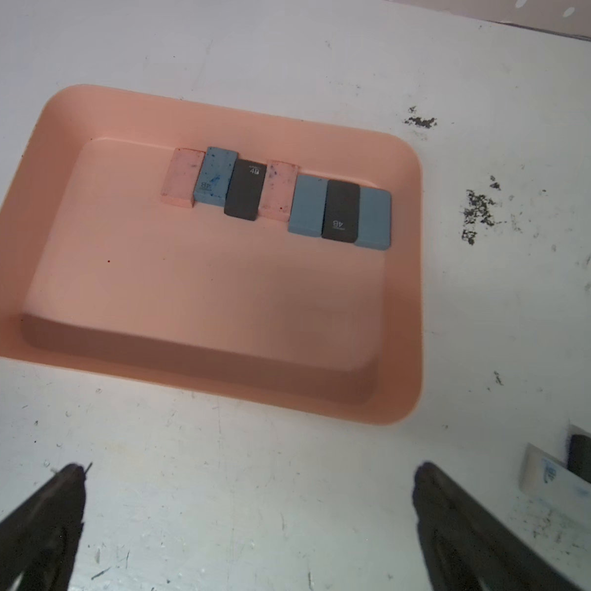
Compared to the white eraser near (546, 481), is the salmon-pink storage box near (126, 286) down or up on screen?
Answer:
Up.
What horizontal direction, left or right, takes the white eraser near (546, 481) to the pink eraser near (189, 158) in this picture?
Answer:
Left.
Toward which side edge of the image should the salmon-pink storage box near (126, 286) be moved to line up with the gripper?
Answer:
Right.
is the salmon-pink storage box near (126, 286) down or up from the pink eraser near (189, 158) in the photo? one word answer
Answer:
Down.
